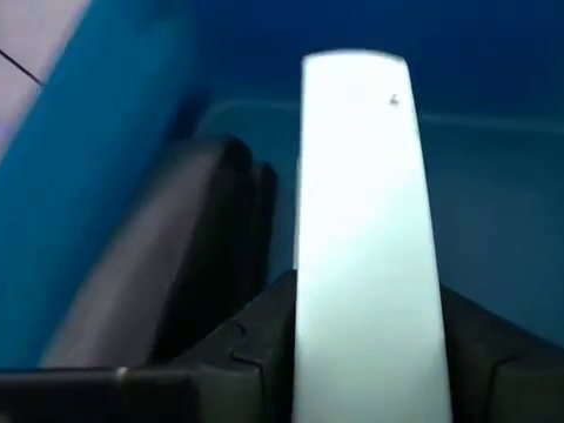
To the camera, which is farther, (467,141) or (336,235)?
(467,141)

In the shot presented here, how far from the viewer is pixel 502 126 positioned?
0.13 meters

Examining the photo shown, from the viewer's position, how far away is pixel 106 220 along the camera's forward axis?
5.48 inches

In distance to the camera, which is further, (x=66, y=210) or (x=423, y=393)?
(x=66, y=210)

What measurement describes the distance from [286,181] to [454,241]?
66 mm

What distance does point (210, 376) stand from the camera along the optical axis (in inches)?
1.63

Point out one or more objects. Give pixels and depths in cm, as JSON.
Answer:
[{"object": "pale stapler", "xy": [362, 223], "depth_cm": 7.7}]

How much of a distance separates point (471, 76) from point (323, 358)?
116 millimetres

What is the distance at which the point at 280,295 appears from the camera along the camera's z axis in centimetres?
8.6

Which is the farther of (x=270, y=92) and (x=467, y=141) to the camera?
(x=270, y=92)

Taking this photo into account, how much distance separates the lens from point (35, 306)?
0.402 feet

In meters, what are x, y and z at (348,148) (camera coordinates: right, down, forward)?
(0.015, -0.014, 0.085)

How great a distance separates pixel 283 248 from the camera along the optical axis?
14.2cm

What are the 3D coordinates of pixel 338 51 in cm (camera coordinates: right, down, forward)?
(2.2, -6.0, 14.2)

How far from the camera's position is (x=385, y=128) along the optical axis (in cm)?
8.7

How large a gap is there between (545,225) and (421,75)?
0.225ft

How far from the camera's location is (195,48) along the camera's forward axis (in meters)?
0.16
